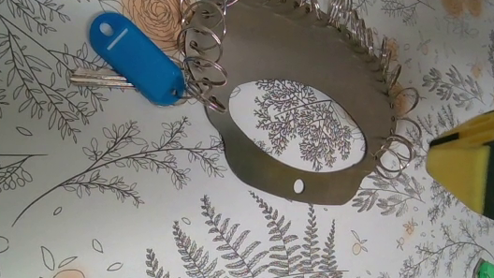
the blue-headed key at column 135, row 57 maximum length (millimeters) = 50
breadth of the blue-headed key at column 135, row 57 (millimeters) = 21
